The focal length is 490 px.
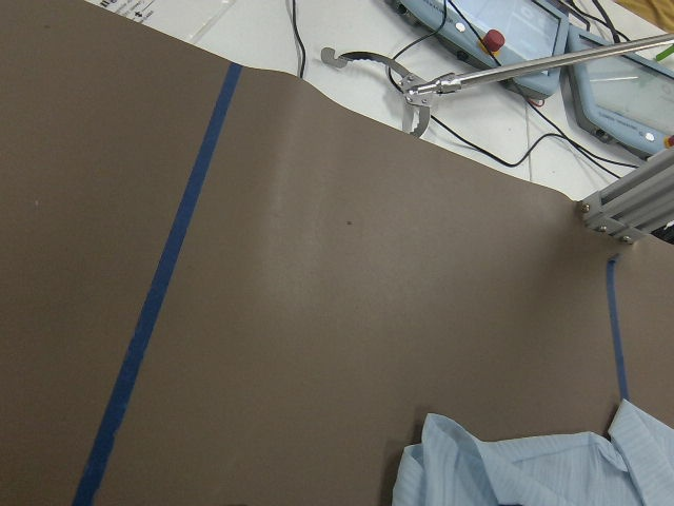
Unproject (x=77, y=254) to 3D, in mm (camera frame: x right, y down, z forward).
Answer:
(-158, -1, 298)

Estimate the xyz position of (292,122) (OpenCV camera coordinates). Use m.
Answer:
(-0.038, -0.111, 0.407)

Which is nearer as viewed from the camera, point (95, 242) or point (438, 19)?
point (95, 242)

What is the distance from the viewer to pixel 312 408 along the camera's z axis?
31.5 centimetres

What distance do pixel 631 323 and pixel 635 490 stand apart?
0.504ft

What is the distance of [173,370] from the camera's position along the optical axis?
293mm

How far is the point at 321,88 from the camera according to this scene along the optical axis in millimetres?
585

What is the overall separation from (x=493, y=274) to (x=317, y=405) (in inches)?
7.86

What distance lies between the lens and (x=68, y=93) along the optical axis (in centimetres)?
34.0

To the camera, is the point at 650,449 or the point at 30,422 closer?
the point at 30,422

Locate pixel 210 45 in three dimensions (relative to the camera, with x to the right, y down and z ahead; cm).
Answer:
(-14.1, -23.3, 54.3)

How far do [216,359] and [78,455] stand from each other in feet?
0.287

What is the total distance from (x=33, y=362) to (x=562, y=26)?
87.7cm

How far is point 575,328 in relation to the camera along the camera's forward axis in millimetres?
437

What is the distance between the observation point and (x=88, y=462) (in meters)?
0.257

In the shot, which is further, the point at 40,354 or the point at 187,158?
the point at 187,158

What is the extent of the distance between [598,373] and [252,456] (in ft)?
1.013

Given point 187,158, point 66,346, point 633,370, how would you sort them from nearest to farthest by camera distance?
point 66,346 < point 187,158 < point 633,370

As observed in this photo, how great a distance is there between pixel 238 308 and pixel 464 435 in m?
0.184

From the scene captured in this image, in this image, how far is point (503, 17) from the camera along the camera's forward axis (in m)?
0.750

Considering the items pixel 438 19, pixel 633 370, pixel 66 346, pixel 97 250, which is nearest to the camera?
pixel 66 346

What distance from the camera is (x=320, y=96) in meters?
0.430

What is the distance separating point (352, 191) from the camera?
0.402 meters
